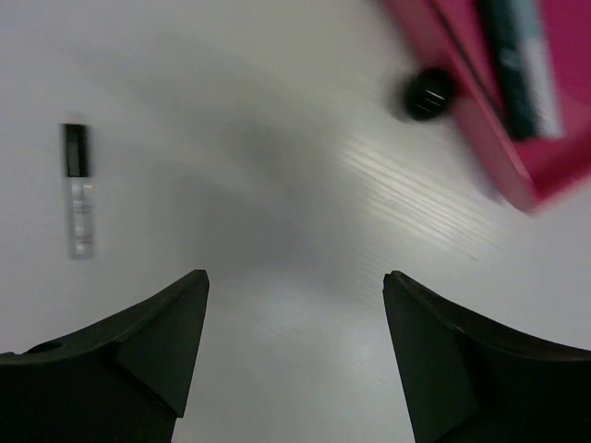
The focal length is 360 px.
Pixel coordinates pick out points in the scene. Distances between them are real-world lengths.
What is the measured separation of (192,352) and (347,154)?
0.498ft

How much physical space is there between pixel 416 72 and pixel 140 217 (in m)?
0.200

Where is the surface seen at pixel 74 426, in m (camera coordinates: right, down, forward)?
(-0.039, 0.035, 0.062)

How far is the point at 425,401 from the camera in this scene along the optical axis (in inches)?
4.10

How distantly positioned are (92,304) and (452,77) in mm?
279

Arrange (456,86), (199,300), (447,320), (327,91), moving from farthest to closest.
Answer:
1. (327,91)
2. (456,86)
3. (199,300)
4. (447,320)

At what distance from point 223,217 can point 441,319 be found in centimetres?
17.5

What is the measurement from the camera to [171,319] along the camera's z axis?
10.7 cm

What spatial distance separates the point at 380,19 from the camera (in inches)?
8.43

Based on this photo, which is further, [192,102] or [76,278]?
[76,278]

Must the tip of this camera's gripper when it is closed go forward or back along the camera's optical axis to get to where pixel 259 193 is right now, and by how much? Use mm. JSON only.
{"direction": "forward", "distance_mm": 89}

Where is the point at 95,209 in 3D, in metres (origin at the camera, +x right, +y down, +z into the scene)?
(-0.140, -0.011, 0.245)

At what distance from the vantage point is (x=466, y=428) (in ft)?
0.259

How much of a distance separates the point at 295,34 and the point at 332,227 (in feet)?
0.398

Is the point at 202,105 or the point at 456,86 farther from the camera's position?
the point at 202,105

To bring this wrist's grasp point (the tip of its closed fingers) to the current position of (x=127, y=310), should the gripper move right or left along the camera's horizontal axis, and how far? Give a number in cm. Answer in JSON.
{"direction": "left", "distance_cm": 4.6}

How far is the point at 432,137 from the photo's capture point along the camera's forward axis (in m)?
0.226

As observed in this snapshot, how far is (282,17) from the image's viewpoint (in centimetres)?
21.7

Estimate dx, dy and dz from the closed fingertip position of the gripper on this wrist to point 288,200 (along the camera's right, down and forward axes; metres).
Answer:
(-0.006, -0.038, 0.089)

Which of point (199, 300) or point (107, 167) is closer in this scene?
point (199, 300)

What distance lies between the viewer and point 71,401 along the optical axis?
0.060 meters

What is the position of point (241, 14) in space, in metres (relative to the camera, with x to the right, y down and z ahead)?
(-0.037, -0.128, 0.218)

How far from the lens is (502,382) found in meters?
0.065

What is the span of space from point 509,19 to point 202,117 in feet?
0.624

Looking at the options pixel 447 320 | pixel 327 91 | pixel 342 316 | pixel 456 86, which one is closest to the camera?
pixel 447 320

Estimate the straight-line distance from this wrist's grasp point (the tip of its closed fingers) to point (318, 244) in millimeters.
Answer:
95

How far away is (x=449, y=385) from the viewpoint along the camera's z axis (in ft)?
0.288
